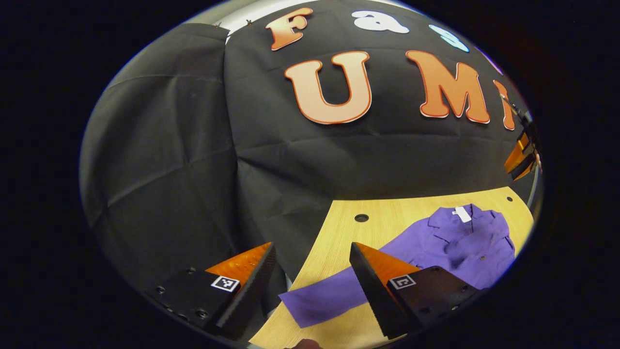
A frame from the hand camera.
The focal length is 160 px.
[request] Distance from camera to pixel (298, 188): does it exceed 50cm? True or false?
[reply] True
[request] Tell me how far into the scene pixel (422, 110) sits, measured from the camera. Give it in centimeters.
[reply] 39.9
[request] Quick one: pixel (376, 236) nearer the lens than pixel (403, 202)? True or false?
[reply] True
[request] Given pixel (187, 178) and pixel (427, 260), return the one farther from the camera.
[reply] pixel (187, 178)
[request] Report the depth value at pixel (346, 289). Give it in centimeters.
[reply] 27.2
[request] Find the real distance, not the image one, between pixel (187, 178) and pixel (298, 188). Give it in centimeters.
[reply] 51.8
